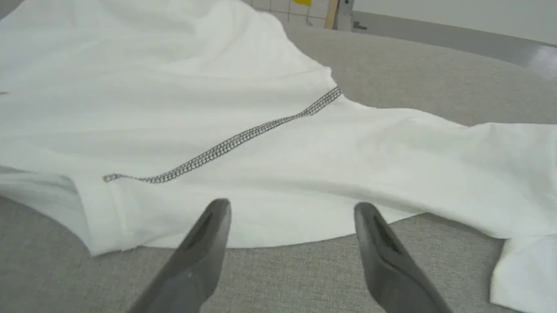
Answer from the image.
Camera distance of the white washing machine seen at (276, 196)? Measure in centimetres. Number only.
white washing machine not found

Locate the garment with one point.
(231, 113)

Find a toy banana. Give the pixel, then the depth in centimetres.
not in this picture

